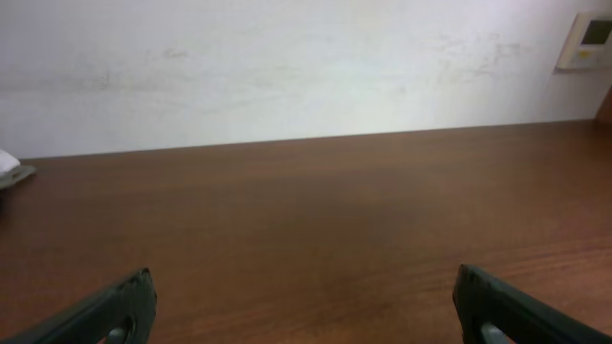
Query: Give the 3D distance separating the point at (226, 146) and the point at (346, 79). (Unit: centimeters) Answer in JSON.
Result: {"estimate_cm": 27}
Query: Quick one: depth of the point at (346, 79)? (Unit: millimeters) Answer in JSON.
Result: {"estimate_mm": 622}
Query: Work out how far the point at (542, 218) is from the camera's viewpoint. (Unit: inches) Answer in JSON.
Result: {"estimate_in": 17}
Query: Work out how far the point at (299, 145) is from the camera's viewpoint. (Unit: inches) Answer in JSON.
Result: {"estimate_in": 25}
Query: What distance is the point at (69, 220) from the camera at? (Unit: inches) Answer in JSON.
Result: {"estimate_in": 15}
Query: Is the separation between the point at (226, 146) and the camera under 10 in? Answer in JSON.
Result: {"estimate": false}
